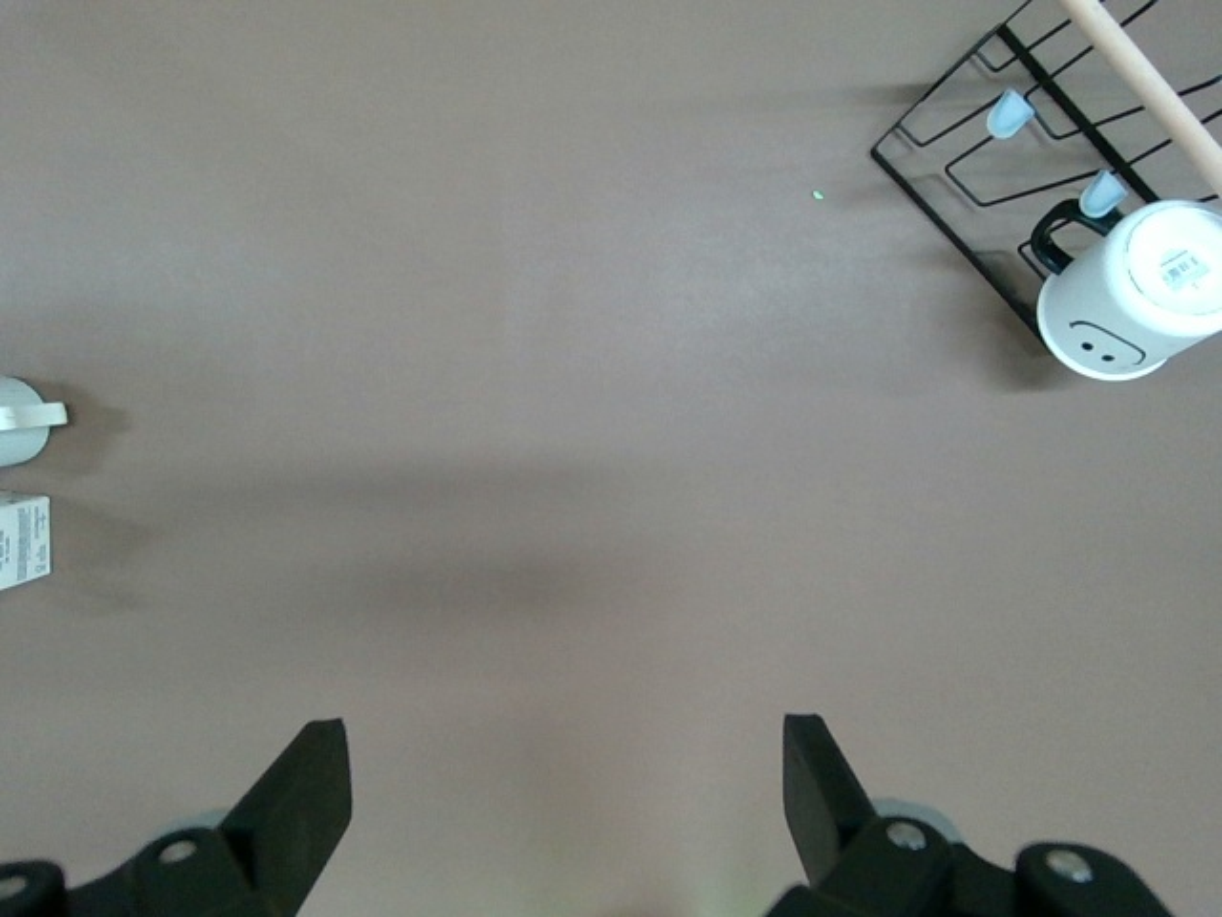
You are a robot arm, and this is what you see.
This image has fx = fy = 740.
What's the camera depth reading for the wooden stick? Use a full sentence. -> The camera depth at the wooden stick is 0.412 m.
